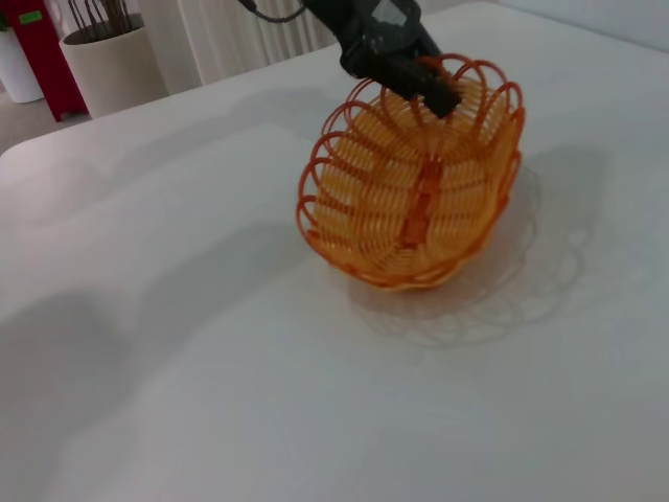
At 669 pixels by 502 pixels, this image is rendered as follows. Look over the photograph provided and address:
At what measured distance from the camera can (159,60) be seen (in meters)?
1.795

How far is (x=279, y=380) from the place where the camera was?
0.324 m

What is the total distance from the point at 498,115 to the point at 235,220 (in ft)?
0.656

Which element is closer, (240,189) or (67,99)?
(240,189)

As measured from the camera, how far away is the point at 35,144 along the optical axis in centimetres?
69.0

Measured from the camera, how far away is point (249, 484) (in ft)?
0.905

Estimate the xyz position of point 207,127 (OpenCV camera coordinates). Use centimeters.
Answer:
(-13.4, -12.5, 63.7)

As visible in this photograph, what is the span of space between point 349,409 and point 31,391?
0.184 metres

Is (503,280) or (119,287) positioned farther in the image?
(119,287)

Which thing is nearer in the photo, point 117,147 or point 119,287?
point 119,287

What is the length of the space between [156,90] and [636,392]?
1880 mm

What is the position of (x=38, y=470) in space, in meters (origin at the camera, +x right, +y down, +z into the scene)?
(-0.145, 0.104, 0.306)

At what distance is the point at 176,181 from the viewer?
0.546 m

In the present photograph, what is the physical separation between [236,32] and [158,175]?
1.369 meters

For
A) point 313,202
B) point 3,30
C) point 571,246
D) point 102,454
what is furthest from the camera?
point 3,30

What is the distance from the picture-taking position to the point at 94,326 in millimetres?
393

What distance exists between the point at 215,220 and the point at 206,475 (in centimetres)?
23.0

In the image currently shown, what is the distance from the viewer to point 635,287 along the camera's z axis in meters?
0.330

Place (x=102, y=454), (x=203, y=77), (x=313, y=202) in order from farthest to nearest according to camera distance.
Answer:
(x=203, y=77), (x=313, y=202), (x=102, y=454)

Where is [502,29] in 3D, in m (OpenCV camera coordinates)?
(0.178, -0.246, 0.705)

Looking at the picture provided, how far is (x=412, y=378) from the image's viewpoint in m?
0.308

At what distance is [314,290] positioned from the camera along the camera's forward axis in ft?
1.251

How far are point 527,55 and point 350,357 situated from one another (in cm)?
42.8
